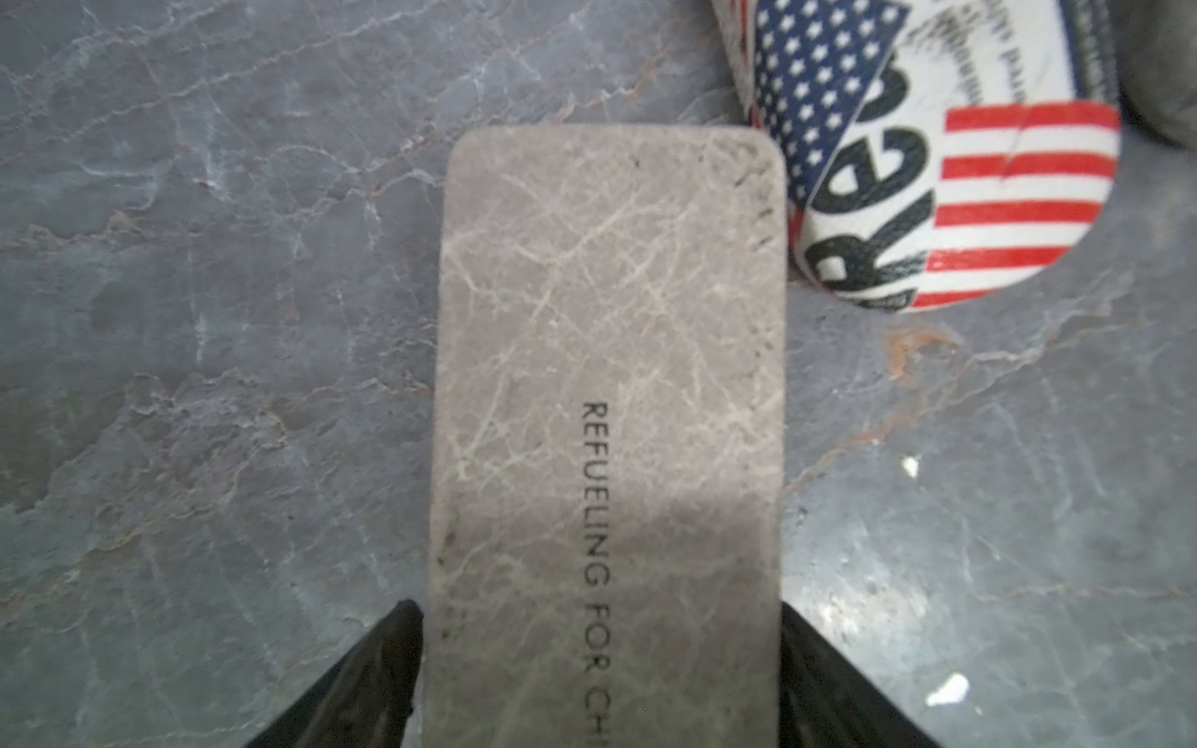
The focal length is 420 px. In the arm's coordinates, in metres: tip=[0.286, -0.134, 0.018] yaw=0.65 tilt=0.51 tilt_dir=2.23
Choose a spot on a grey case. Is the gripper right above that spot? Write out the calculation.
Grey case: at (608, 389)
Where the gripper would land: (595, 615)
Offset right in the picture ≈ 0.003 m
Offset up in the picture ≈ 0.048 m
Picture right, in the arm's axes = (cos(yaw), sin(yaw)) = (cos(0.65), sin(0.65)) = (0.796, 0.605)
Picture up, in the arm's axes = (-sin(yaw), cos(yaw)) = (-0.605, 0.796)
Move = offset right * picture right + offset up * picture up = 0.003 * (0.796, 0.605) + 0.048 * (-0.605, 0.796) = (-0.027, 0.040) m
Target = tip + move = (0.286, -0.134) + (-0.027, 0.040) = (0.259, -0.094) m
Distance to move = sqrt((-0.027)^2 + 0.040^2) = 0.048 m
Lined up (within 0.02 m)? 0.048 >= 0.02, so no
